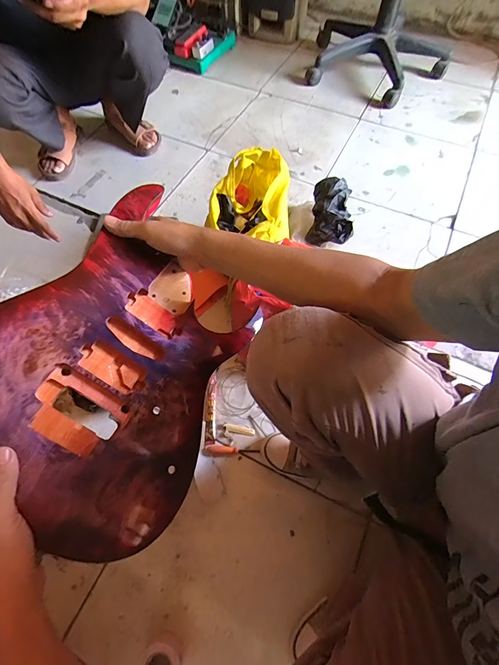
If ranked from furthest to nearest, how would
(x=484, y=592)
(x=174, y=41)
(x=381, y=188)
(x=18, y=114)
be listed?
(x=174, y=41), (x=381, y=188), (x=18, y=114), (x=484, y=592)

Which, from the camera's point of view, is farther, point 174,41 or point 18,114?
point 174,41

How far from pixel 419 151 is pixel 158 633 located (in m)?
1.38

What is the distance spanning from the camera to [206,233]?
1.397ft

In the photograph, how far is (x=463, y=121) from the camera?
1142 millimetres

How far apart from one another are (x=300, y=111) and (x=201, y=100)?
0.37 meters

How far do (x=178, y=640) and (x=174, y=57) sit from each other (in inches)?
69.94

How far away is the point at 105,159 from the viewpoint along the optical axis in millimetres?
1077

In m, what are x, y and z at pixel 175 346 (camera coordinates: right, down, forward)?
(-0.097, 0.018, 0.447)

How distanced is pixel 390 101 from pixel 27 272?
1283mm

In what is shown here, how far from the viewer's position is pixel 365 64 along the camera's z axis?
4.220 ft

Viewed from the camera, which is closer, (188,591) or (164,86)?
(188,591)

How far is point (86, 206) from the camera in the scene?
1.01 meters

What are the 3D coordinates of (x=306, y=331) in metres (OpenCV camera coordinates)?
(0.055, -0.001, 0.332)

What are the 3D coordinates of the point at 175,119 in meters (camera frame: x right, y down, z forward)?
(-0.255, -0.732, 1.176)

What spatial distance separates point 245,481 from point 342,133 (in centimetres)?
113.3

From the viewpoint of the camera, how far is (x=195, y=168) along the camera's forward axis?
3.559 feet

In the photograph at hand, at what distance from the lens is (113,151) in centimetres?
109.3

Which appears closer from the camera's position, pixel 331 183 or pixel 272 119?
pixel 331 183

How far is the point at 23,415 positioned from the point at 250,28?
1.74 metres

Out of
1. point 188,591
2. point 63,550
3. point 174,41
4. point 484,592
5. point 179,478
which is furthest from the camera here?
point 174,41

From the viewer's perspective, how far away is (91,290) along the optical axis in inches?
16.51

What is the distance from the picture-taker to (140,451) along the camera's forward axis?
1.270ft
